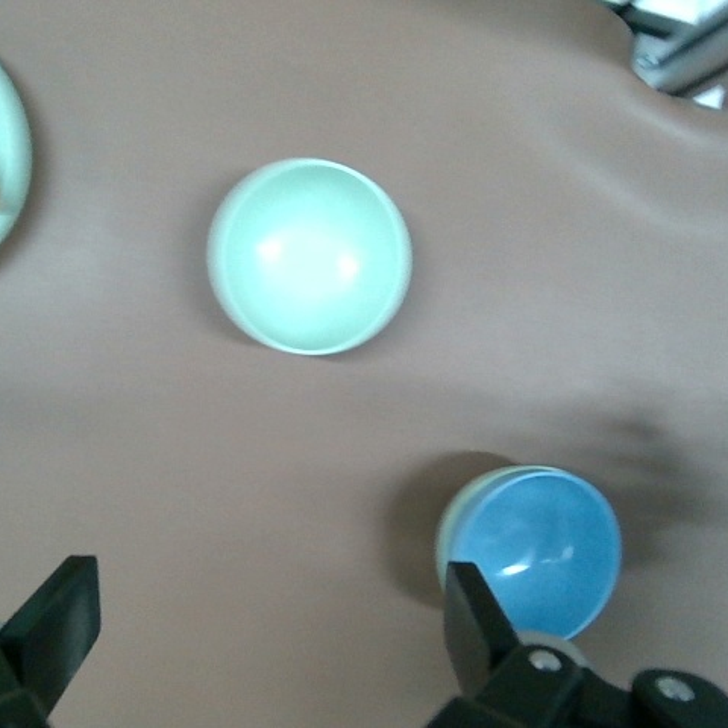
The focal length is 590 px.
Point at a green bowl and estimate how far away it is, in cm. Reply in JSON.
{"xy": [307, 257], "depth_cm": 45.6}
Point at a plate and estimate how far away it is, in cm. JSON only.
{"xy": [8, 138], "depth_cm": 42.6}
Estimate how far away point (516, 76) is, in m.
0.465
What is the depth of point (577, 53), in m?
0.467
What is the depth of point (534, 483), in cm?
46.5
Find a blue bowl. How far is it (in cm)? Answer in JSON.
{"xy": [533, 549], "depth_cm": 47.6}
